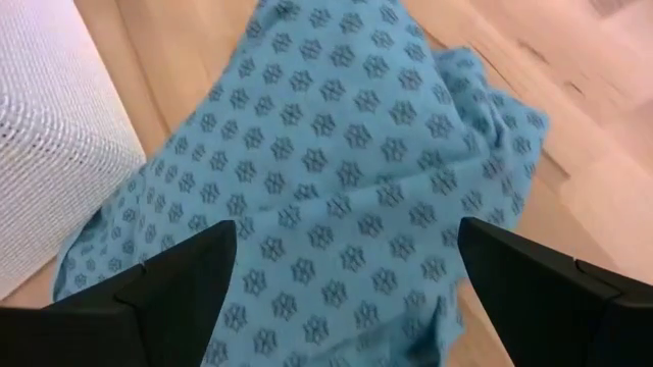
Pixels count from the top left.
If the gripper moves 2 cm in the direction it points, is it still short of the blue patterned cloth near (337,174), or not?
Answer:
Yep.
Is 30 cm more than the distance from the fingertips to the white woven basket near (46,133)?
Answer:
Yep.
